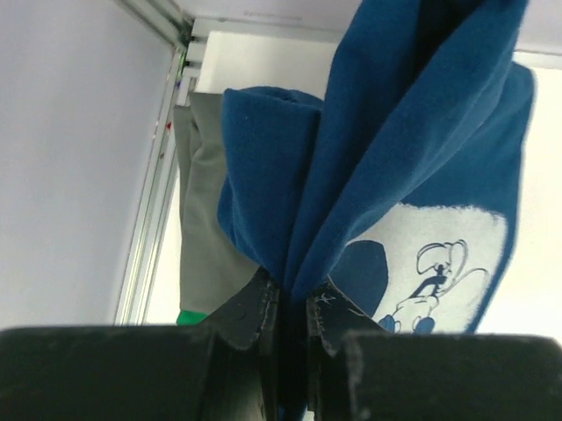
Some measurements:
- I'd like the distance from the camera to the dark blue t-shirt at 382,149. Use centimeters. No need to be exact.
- It's 10 centimeters away.
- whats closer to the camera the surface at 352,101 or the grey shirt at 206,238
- The closer one is the surface at 352,101.
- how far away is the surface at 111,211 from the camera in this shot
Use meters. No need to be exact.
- Its depth is about 0.43 meters.
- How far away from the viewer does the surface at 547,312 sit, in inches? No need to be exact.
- Approximately 12 inches.
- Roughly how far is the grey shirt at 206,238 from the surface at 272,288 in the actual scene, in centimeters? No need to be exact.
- About 24 centimeters, straight-line.
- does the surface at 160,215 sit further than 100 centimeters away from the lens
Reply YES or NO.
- NO
